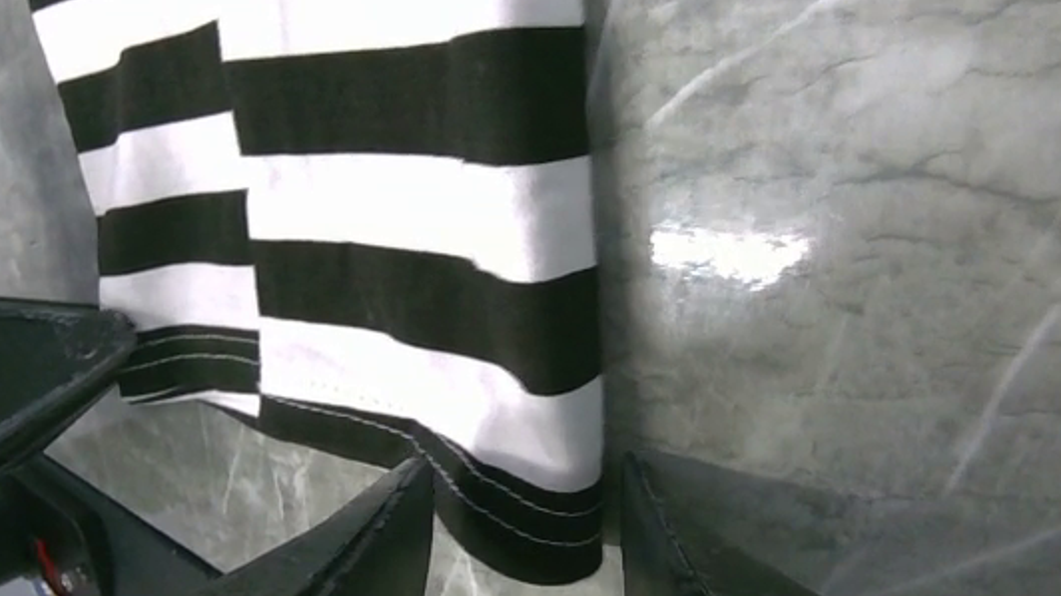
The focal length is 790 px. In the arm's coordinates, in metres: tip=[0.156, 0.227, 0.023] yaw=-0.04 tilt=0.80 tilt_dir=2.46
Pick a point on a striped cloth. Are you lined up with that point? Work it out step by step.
Striped cloth: at (326, 102)
Where the gripper would land if it went straight down: (524, 479)
Error right in the image ≈ -0.056 m
Error up in the image ≈ 0.065 m
Image right, in the arm's axes = (cos(yaw), sin(yaw)) = (cos(-0.04), sin(-0.04)) = (0.999, -0.040)
Image up, in the arm's axes = (-sin(yaw), cos(yaw)) = (0.040, 0.999)
Move = error right * image right + error up * image up = -0.056 * (0.999, -0.040) + 0.065 * (0.040, 0.999) = (-0.053, 0.067) m
New position = tip + move = (0.156, 0.227) + (-0.053, 0.067) = (0.103, 0.294) m
Length of the move = sqrt((-0.053)^2 + 0.067^2) = 0.085 m
Lined up (within 0.02 m)? 0.085 >= 0.02, so no
